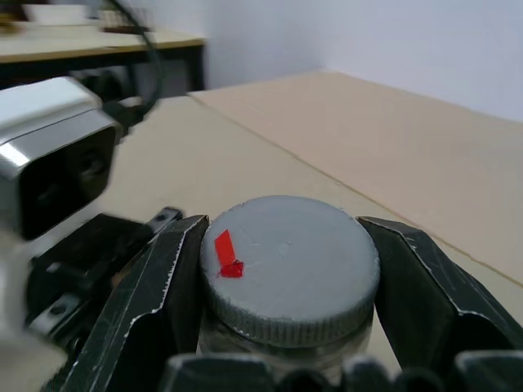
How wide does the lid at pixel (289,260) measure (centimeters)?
4.2

